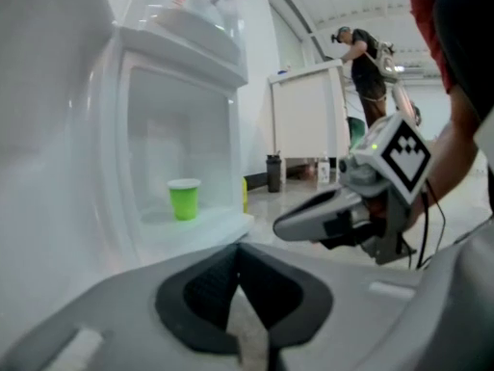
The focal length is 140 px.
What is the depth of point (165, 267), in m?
0.07
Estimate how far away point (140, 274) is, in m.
0.06
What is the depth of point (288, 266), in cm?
6.4
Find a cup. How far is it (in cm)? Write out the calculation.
Position in the image: (185, 199)
Opposite edges: (170, 199), (197, 199)
Apparent size = 197 − 170 = 27 px
Physical size ≈ 5.5 cm
Depth = focal length × physical size / apparent size = 140 × 5.5 / 27 = 28.5 cm
